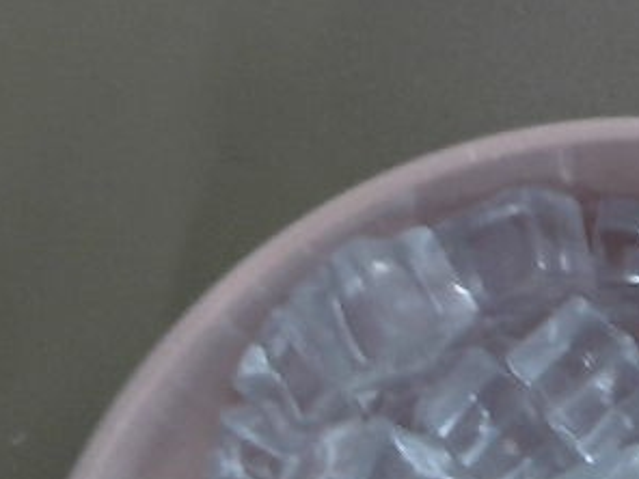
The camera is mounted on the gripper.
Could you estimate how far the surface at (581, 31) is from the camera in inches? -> Roughly 10.0 inches from the viewpoint.
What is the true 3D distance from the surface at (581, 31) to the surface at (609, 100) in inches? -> About 0.8 inches.
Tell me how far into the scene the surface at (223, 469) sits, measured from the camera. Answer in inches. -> Maybe 8.1 inches.
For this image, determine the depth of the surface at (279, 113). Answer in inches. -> About 10.5 inches from the camera.
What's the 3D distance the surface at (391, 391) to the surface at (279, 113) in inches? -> Straight line: 3.8 inches.
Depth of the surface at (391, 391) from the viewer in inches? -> 7.8 inches or so.
